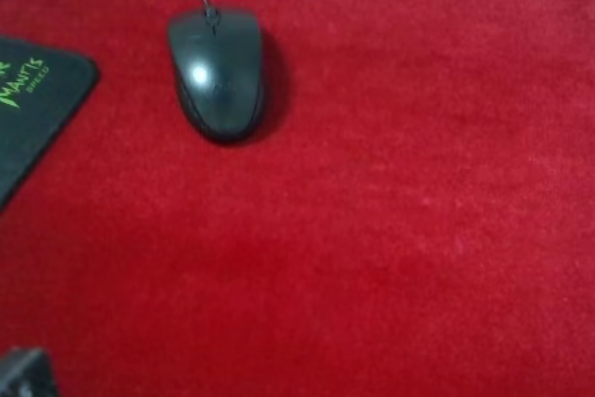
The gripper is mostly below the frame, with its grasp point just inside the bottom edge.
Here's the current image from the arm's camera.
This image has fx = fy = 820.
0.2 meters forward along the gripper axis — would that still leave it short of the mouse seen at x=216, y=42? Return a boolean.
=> True
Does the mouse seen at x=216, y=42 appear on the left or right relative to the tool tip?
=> left
